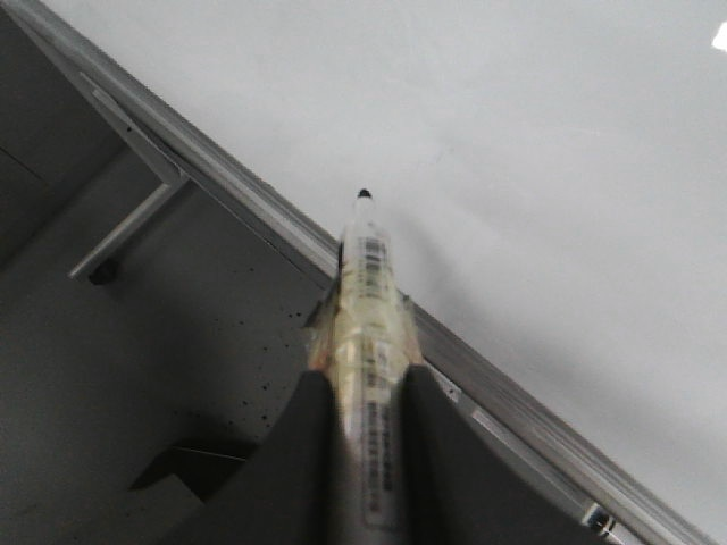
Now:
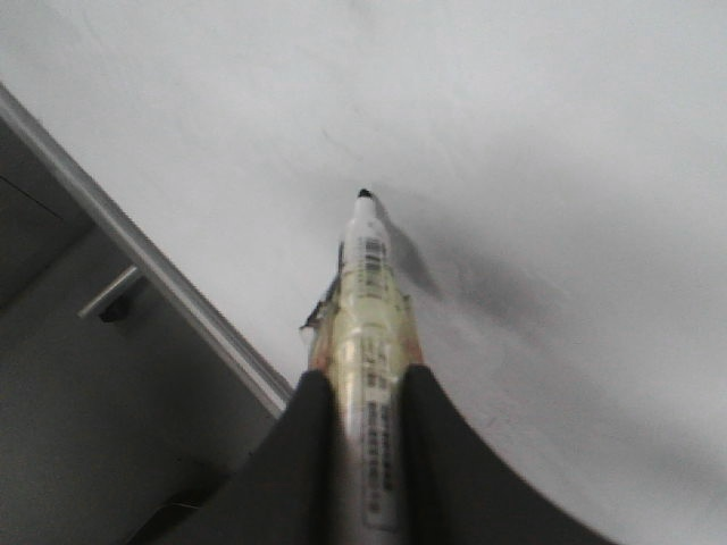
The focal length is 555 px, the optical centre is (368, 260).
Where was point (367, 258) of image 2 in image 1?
moved
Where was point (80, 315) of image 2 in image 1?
[69, 276]
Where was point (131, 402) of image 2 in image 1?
[124, 359]
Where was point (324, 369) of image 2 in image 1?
on the gripper
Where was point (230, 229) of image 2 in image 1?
[216, 50]
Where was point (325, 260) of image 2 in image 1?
[299, 51]
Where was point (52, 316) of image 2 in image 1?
[42, 281]
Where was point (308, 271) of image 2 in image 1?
[285, 68]
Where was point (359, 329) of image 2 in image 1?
moved
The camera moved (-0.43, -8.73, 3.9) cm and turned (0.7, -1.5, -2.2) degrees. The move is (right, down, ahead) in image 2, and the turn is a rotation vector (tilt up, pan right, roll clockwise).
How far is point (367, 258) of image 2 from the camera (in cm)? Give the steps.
In image 1: it moved, so can't triangulate
Depth by eye ≈ 13.7 cm
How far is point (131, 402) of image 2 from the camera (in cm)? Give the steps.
In image 1: (124, 359)
Lens distortion: small
Corrected for the turn = (124, 359) rotated by (-0.7, 1.5, 2.2) degrees = (137, 356)
Parallax in y = 356 − 402 = -46 px
Pixels from centre = 356 − 260 = 96 px
Depth = (focal length × move down − pixels from centre × move ahead) ÷ parallax = (555 × (-8.73) − 96 × 3.9) ÷ (-46) = (-4845.15 − 374.4) ÷ (-46) = -5219.55 ÷ (-46) = 113.5 cm
